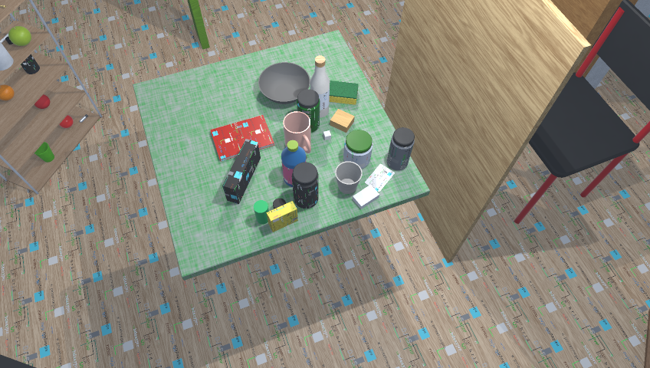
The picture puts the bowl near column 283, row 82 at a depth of 5.4 feet.
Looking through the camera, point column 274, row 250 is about 7.3 feet away.
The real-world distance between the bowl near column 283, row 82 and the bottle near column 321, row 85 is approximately 0.8 feet.
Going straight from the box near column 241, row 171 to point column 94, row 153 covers 4.7 feet.
